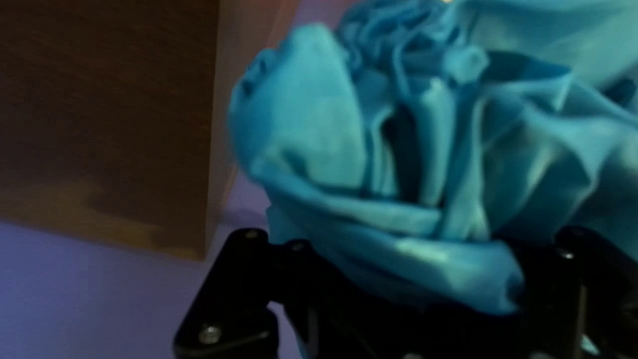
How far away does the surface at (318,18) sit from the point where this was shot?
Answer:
Somewhere near 72 centimeters.
